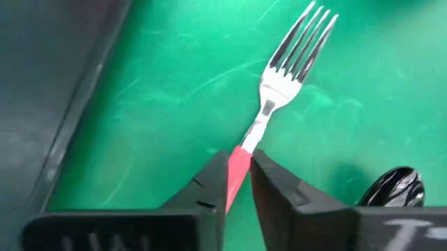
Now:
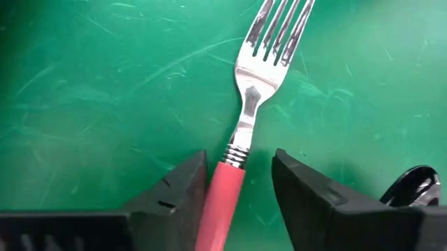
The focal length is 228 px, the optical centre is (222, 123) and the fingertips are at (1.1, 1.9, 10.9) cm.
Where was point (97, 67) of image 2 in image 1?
[167, 78]
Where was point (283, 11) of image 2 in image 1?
[306, 35]
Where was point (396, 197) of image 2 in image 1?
[376, 196]
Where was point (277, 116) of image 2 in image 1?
[293, 119]
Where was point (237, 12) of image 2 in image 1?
[267, 39]
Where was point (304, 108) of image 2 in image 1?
[316, 114]
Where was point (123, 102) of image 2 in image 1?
[182, 102]
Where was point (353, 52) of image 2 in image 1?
[366, 70]
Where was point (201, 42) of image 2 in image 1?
[239, 61]
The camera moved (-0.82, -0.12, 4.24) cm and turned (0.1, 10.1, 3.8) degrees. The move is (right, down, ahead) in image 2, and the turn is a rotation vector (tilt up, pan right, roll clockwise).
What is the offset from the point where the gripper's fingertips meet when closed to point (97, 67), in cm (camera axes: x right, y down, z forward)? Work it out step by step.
In image 1: (167, 78)
Lens distortion: small, but the parallax is too slight for a reliable depth
Depth ~ 10.5 cm
Right of the camera = (x - centre x) * depth / focal length = (97 - 222) * 10.5 / 228 = -5.8 cm
Down from the camera = (y - centre y) * depth / focal length = (67 - 123) * 10.5 / 228 = -2.6 cm
From the fingertips = (right, down, depth) - fingertips = (-5.8, -2.6, 10.5) - (1.1, 1.9, 10.9) = (-6.9, -4.5, -0.4) cm
Is that point where the fingertips would close? no
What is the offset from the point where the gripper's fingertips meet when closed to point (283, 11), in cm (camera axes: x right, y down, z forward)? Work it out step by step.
In image 1: (306, 35)
Lens distortion: small
With the camera's turn undone = (306, 35) rotated by (-0.1, -10.1, -3.8) degrees = (257, 36)
Shift in x = 257 - 283 = -26 px
Pixels from centre = 257 - 222 = 35 px
Depth = (focal length * move right - pixels from centre * move ahead) / shift = (228 * (-0.82) - 35 * 4.24) / (-26) = (-186.96 - 148.4) / (-26) = -335.36 / (-26) = 12.9 cm
Right of the camera = (x - centre x) * depth / focal length = (283 - 222) * 12.9 / 228 = 3.5 cm
Down from the camera = (y - centre y) * depth / focal length = (11 - 123) * 12.9 / 228 = -6.3 cm
From the fingertips = (right, down, depth) - fingertips = (3.5, -6.3, 12.9) - (1.1, 1.9, 10.9) = (2.4, -8.2, 2.0) cm
Is that point where the fingertips would close? no
